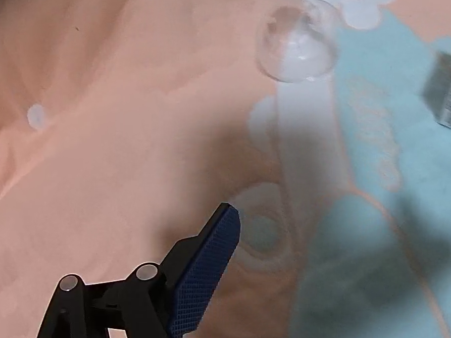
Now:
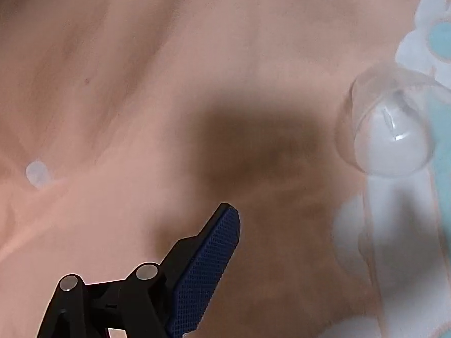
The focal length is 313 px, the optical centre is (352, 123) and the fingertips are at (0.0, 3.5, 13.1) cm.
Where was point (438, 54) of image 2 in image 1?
out of view
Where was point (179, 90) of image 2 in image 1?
[139, 31]
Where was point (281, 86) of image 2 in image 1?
[209, 21]
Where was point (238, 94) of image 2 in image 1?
[179, 30]
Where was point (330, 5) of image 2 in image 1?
out of view
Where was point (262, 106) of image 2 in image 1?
[196, 36]
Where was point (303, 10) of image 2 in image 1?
out of view
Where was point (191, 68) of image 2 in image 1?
[146, 15]
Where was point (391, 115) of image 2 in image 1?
[296, 35]
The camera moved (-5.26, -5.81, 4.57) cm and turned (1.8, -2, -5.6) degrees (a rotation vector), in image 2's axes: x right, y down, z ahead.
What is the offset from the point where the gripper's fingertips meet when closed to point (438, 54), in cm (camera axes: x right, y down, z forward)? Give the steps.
In image 1: out of view, so can't triangulate
Depth ≈ 23.1 cm
Right of the camera ≈ 6.7 cm
Down from the camera ≈ -5.3 cm
Offset = (right, down, depth) - fingertips = (6.7, -5.3, 23.1) - (0.0, 3.5, 13.1) = (6.7, -8.8, 10.0) cm
If I closed now, would that point be between the fingertips? no
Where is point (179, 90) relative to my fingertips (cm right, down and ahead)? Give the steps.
In image 1: (139, 31)
Lens distortion: too large to triangulate
Depth ≈ 14.2 cm
Right of the camera ≈ -8.9 cm
Down from the camera ≈ -1.7 cm
Offset = (right, down, depth) - fingertips = (-8.9, -1.7, 14.2) - (0.0, 3.5, 13.1) = (-8.9, -5.2, 1.1) cm
If I closed now, would that point be between the fingertips? no
